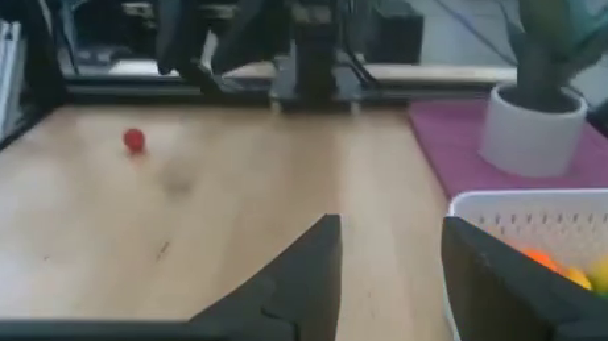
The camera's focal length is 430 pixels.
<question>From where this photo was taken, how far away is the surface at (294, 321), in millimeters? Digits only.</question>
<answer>62</answer>
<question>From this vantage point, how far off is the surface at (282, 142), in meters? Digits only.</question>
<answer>0.51</answer>
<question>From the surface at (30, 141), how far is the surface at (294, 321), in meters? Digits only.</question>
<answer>0.56</answer>
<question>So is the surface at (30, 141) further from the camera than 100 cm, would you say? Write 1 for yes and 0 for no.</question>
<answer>0</answer>
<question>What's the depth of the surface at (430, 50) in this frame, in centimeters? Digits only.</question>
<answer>326</answer>
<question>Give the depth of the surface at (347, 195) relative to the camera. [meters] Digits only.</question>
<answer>0.42</answer>
